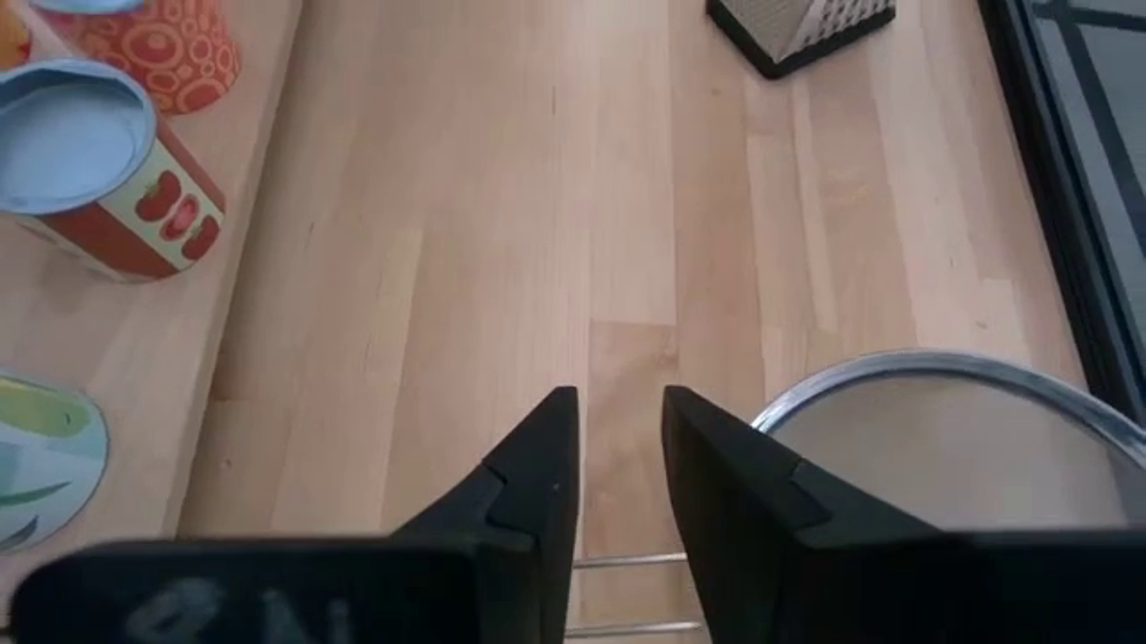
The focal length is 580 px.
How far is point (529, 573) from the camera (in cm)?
5.0
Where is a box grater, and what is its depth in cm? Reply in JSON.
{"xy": [785, 33], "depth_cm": 35.7}
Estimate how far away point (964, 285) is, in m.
0.34
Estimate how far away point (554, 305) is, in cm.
30.6
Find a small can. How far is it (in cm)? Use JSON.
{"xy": [110, 190], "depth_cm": 19.4}
